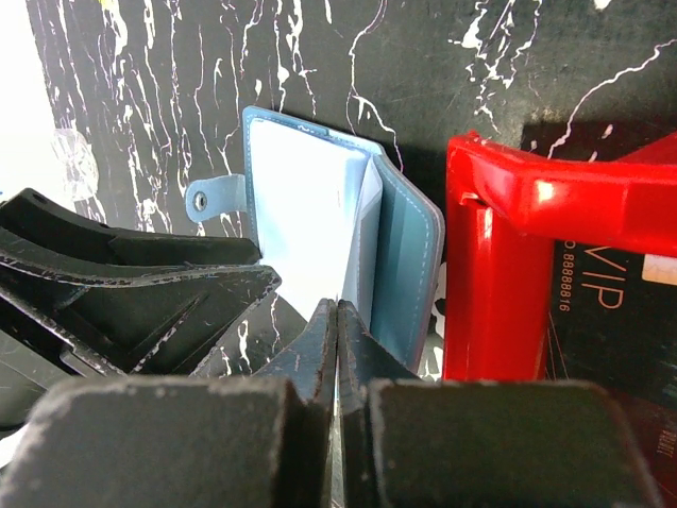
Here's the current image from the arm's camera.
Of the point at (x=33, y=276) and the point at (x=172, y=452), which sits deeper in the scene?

the point at (x=33, y=276)

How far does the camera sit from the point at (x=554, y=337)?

roughly 12.5 centimeters

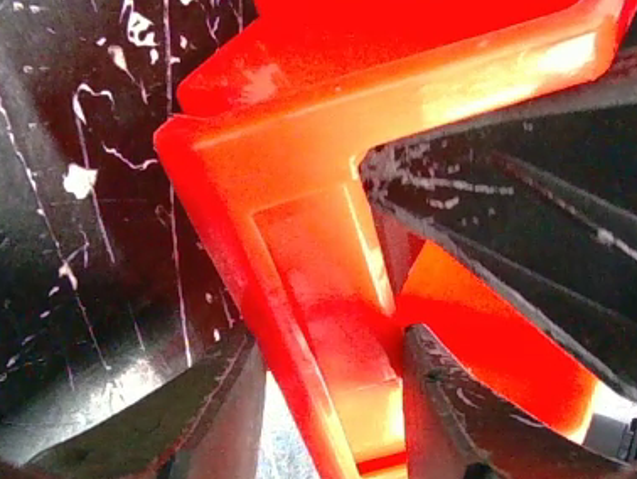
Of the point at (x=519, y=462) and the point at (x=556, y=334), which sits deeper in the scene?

the point at (x=556, y=334)

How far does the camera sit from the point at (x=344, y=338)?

roughly 13.0 centimeters

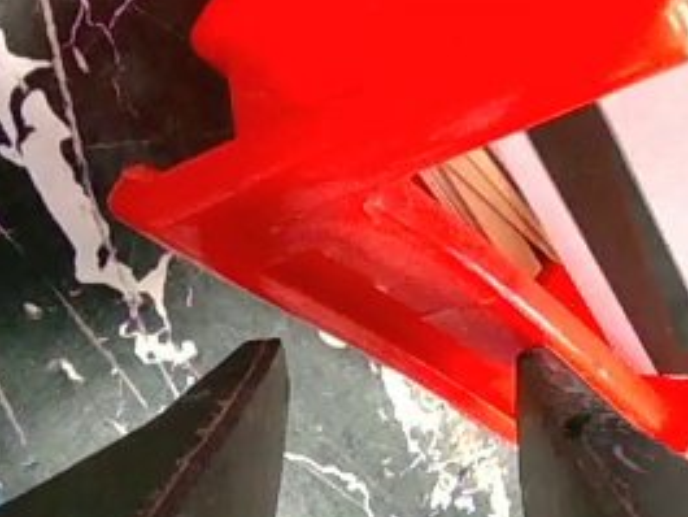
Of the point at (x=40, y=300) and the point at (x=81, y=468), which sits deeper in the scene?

the point at (x=40, y=300)

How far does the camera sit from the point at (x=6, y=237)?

roughly 13.6 centimeters

